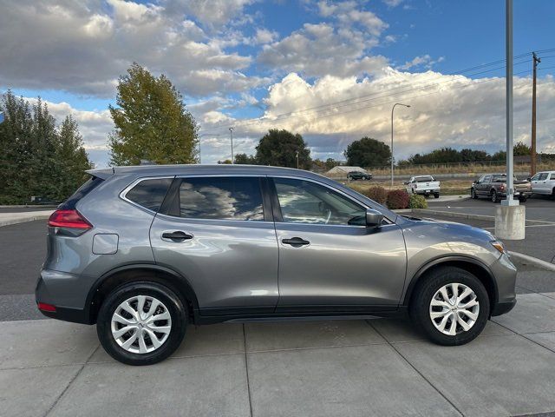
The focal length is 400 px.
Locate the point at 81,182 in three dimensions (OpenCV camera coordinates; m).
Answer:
(-13.15, -1.71, 26.89)

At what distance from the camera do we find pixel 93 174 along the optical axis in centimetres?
385

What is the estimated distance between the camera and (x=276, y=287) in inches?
141

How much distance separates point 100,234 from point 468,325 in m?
3.46

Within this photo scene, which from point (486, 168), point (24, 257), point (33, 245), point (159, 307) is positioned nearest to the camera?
point (159, 307)

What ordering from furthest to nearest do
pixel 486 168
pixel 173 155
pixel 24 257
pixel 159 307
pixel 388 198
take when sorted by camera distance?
pixel 486 168, pixel 173 155, pixel 388 198, pixel 24 257, pixel 159 307

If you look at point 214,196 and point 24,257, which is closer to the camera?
point 214,196

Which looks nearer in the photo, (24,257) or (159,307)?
(159,307)

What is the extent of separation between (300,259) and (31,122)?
26.7m

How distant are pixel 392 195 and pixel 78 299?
16.9m

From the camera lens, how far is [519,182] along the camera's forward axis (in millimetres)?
23812

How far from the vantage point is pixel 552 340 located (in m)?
3.93

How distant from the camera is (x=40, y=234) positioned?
37.8 ft

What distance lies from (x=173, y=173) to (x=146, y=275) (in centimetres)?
96

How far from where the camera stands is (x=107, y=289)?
354cm

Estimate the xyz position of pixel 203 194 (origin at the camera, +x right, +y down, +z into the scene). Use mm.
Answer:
(-683, -132, 3699)

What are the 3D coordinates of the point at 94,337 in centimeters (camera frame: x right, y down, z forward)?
(-190, 134, 418)

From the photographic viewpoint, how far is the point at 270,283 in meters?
3.58

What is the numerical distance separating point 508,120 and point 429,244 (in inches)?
268

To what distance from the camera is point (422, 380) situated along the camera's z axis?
10.6 ft

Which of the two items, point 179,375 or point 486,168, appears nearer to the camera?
point 179,375

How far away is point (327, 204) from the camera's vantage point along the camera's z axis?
3818mm

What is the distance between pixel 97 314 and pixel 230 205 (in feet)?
4.97
